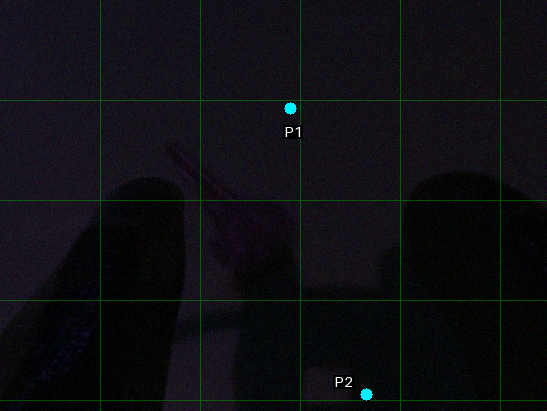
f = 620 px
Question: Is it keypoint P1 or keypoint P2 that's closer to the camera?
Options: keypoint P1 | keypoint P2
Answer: keypoint P2

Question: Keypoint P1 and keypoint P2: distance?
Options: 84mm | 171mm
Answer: 84mm

